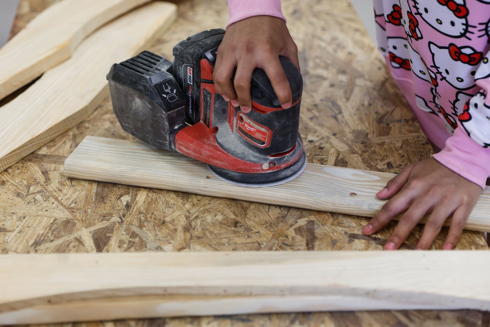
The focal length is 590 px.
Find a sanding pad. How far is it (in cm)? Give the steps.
Position in the image: (262, 177)
Opposite edges: (216, 176), (306, 167)
Size in the image = √((306 - 216)² + (176 - 167)²) = 90 px
Physical size ≈ 11.5 cm
Depth = focal length × physical size / size in the image = 590 × 11.5 / 90 = 75.4 cm
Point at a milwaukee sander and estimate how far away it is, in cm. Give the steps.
Position in the image: (207, 115)
Opposite edges: (110, 70), (306, 156)
Size in the image = √((306 - 110)² + (156 - 70)²) = 214 px
Physical size ≈ 27.3 cm
Depth = focal length × physical size / size in the image = 590 × 27.3 / 214 = 75.3 cm
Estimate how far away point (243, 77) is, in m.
0.665
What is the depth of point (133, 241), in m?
0.704
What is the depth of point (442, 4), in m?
0.708
